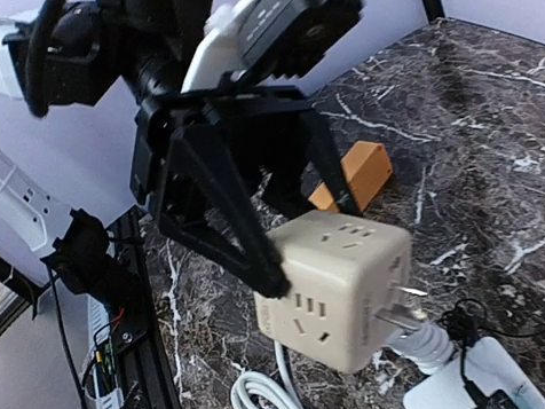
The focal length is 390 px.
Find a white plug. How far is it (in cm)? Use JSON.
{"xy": [346, 262], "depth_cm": 15.5}
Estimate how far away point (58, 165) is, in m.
0.571
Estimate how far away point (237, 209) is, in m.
0.161
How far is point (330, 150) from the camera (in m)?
0.211
